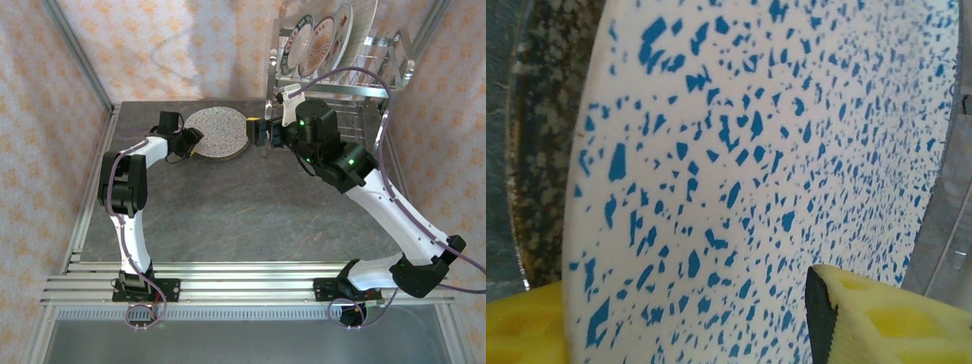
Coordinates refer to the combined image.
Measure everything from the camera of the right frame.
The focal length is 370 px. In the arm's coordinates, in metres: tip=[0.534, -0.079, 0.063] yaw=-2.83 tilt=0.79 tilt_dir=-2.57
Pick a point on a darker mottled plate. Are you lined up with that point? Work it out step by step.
Darker mottled plate: pixel (542, 109)
Where the gripper would land if it went straight down: (696, 275)
Error right in the image ~ -0.028 m
Error up in the image ~ 0.047 m
Image right, in the arm's axes = (cos(yaw), sin(yaw)) = (cos(-2.83), sin(-2.83)) = (-0.952, -0.307)
Image up, in the arm's axes = (-sin(yaw), cos(yaw)) = (0.307, -0.952)
Move = error right * image right + error up * image up = -0.028 * (-0.952, -0.307) + 0.047 * (0.307, -0.952) = (0.041, -0.036) m
Target = tip + move = (0.534, -0.079) + (0.041, -0.036) = (0.575, -0.115) m
Length of the move = sqrt(0.041**2 + (-0.036)**2) = 0.055 m
Lined up (within 0.02 m)? 0.055 >= 0.02, so no
